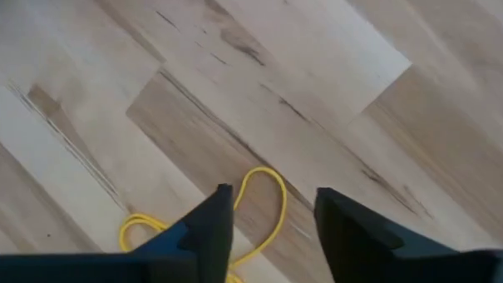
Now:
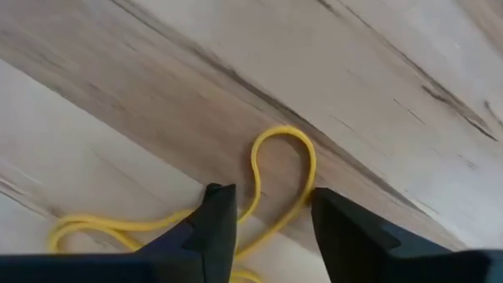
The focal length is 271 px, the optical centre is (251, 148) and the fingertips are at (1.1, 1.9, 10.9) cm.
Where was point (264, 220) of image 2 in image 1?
[251, 241]
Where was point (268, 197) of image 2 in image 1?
[254, 222]
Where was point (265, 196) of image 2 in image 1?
[252, 221]
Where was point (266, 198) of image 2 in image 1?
[252, 223]
